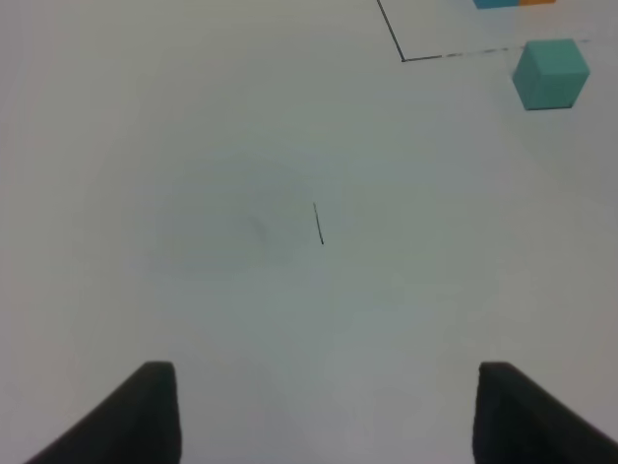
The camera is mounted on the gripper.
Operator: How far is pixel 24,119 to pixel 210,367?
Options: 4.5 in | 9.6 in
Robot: 9.6 in
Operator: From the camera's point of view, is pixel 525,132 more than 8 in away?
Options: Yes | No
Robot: Yes
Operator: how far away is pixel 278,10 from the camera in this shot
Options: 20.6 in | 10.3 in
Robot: 20.6 in
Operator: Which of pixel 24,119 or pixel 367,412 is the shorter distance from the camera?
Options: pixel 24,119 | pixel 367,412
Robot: pixel 367,412
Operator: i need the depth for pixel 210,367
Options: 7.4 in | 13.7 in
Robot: 13.7 in
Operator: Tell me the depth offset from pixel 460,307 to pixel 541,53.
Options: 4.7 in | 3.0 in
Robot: 3.0 in
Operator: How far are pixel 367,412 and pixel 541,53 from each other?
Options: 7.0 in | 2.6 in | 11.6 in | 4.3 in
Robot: 11.6 in
